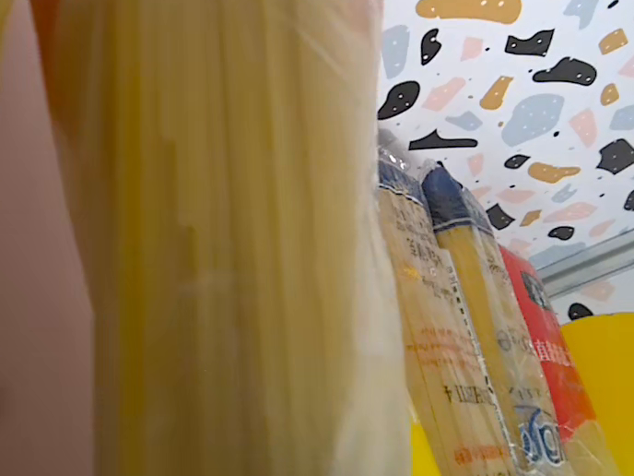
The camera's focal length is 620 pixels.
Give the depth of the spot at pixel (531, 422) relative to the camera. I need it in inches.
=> 11.0 inches
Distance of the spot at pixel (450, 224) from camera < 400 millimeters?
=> yes
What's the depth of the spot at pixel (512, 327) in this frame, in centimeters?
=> 29.7 centimeters
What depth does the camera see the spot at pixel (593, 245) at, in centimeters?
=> 75.5 centimeters
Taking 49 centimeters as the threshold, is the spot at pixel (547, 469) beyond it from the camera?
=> no
